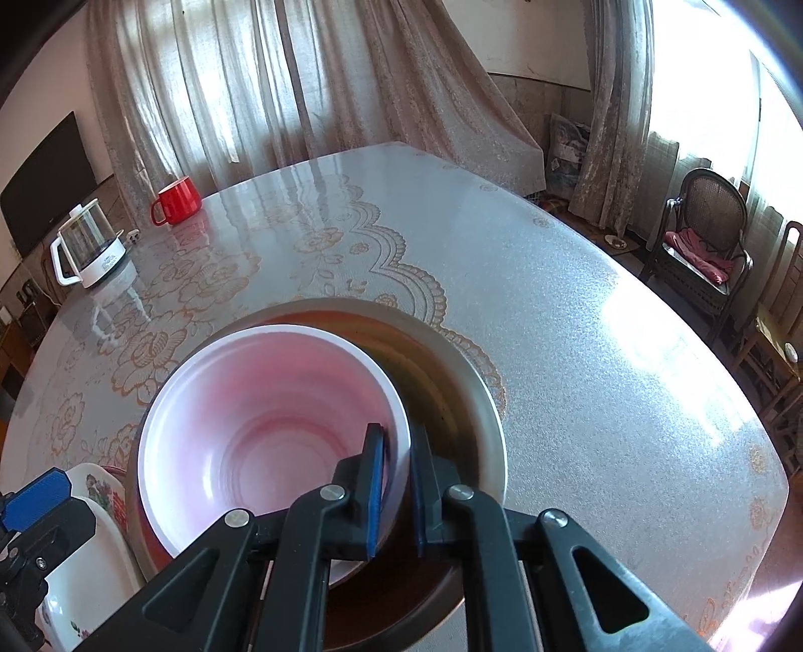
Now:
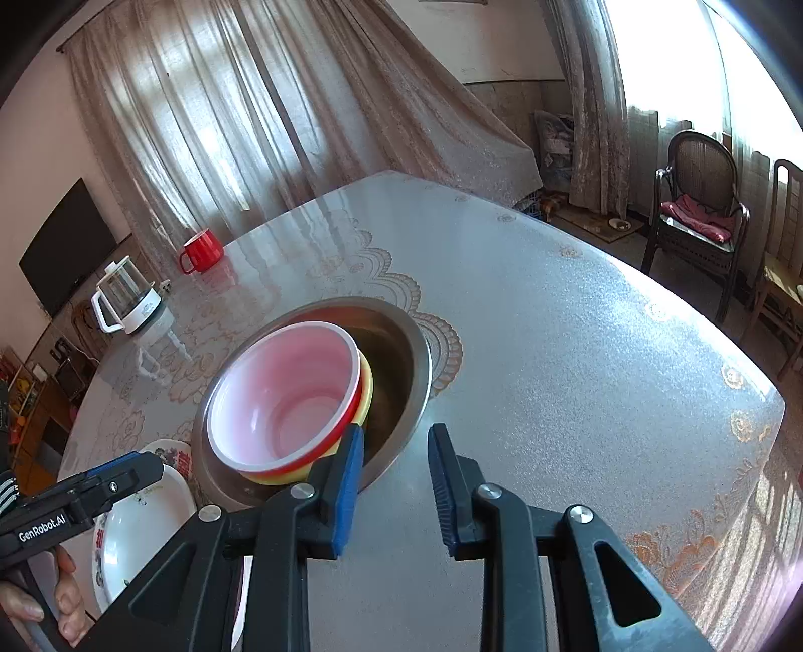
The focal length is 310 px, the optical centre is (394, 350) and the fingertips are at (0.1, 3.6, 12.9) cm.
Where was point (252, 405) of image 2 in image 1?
[206, 429]
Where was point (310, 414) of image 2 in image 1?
[280, 452]
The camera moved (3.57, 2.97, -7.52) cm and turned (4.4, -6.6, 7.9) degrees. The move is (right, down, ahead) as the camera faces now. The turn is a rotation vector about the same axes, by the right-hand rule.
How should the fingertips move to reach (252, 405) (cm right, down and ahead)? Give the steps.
Same point in image 1: (206, 429)
Lens distortion: too large to triangulate
Estimated depth ~ 21.3 cm
Right of the camera ~ -10.7 cm
Down from the camera ~ 4.1 cm
From the fingertips = (right, down, depth) - fingertips = (-10.7, 4.1, 21.3) - (0.1, 3.6, 12.9) = (-10.8, 0.5, 8.4) cm
Between the fingers? no
